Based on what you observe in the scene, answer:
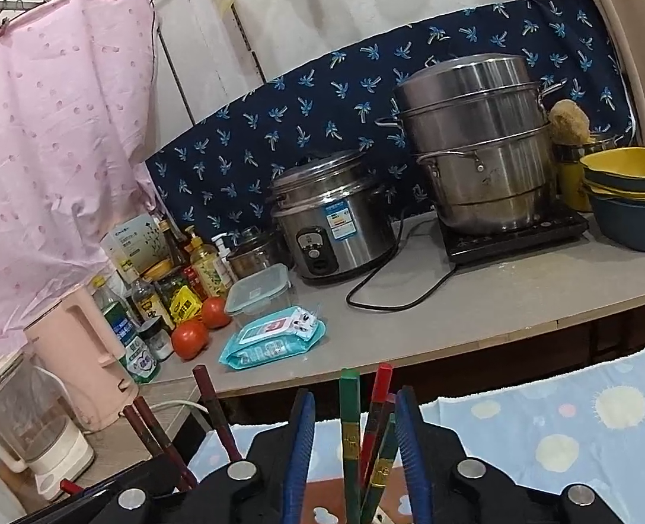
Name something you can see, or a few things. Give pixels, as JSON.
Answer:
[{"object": "green chopstick", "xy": [349, 445]}]

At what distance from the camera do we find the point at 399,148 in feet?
3.110

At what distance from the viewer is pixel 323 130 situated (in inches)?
37.86

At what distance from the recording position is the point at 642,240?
438mm

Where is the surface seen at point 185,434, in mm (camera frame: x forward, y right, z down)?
(533, -234, 278)

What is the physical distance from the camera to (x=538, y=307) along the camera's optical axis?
0.450 meters

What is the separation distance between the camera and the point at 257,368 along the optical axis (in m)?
0.596

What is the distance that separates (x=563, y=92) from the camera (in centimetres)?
71.8

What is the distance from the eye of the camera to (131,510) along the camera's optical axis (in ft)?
0.192

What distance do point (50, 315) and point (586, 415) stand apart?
0.783 m

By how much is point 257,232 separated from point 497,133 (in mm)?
818

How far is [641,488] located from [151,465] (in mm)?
372

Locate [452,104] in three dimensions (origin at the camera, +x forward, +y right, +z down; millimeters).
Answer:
(542, 205, -266)

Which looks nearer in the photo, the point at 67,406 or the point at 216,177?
the point at 67,406

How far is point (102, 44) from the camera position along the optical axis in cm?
86.5

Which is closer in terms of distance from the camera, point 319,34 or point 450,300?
point 450,300

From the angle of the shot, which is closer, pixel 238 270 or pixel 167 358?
pixel 167 358

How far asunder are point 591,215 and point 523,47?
19.27 inches
